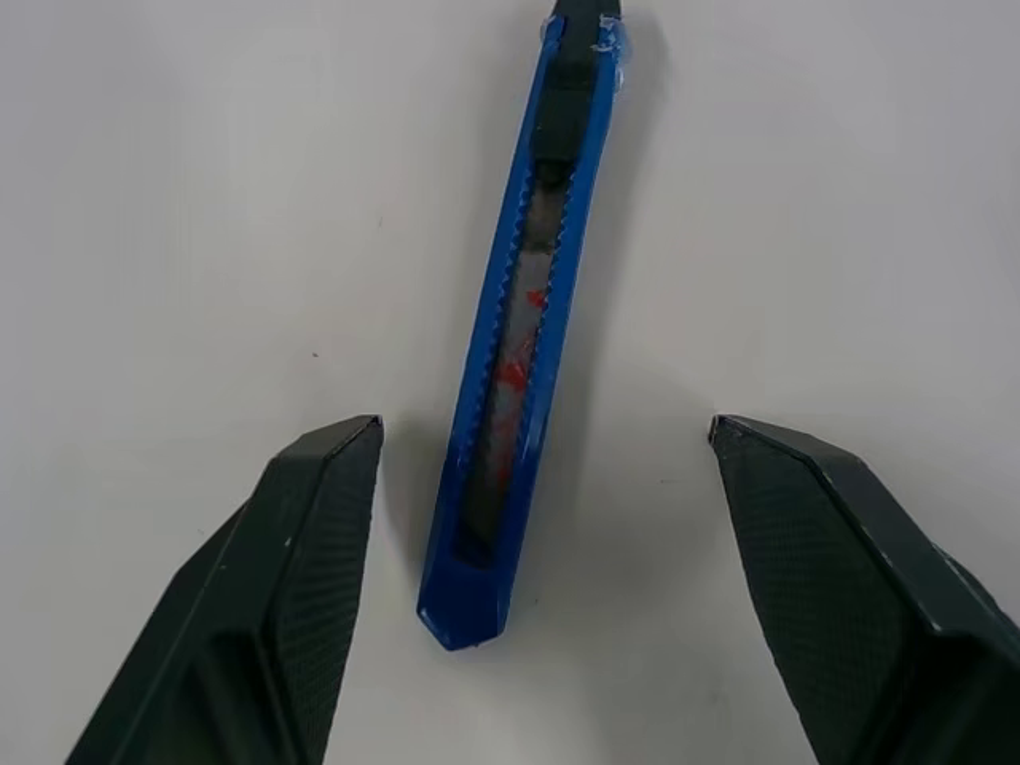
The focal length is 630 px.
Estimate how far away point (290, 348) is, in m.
0.111
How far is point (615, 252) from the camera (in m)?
0.106
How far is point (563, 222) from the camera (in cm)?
10.1
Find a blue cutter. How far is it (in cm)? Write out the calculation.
Position in the image: (525, 327)
Edge pixels: (477, 313), (566, 331)
Apparent size = sqrt((566 - 477)^2 + (331 - 313)^2) = 91 px
True size: about 1.5 cm
Depth = focal length * true size / apparent size = 630 * 1.5 / 91 = 10.4 cm
